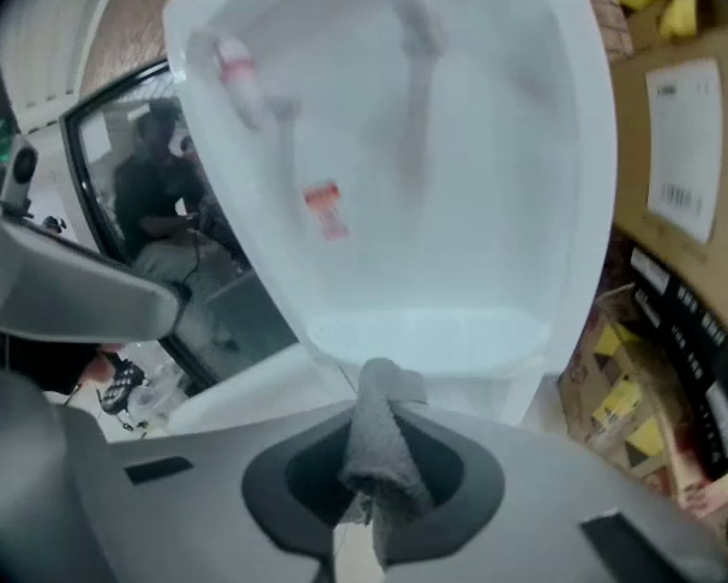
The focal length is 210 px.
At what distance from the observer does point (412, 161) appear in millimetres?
129

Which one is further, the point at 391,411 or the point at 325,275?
the point at 325,275

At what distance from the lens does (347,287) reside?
223mm

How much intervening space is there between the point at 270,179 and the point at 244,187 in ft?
0.084

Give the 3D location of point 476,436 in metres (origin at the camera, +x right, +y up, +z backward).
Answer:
(0.038, -0.050, -0.059)

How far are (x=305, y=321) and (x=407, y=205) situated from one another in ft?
0.529

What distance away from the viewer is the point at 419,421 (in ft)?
0.244

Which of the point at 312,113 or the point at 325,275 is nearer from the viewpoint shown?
the point at 312,113

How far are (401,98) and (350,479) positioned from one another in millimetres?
198

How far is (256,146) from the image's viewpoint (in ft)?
0.493

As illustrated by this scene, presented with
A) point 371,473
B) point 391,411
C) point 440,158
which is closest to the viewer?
point 371,473

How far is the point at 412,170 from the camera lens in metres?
0.133

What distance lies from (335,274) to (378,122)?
14.3cm

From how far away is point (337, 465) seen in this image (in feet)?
0.236

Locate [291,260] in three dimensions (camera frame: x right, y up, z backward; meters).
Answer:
(-0.072, 0.031, -0.207)

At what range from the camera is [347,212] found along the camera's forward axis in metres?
0.169

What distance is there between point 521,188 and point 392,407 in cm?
15.3

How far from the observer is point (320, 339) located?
0.770ft

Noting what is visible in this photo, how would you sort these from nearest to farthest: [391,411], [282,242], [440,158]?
[391,411]
[440,158]
[282,242]

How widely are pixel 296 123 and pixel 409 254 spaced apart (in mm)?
138

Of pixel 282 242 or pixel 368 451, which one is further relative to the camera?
pixel 282 242

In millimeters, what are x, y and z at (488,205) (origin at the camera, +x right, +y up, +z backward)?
(87, 61, -130)

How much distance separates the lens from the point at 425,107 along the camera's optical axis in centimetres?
10.4
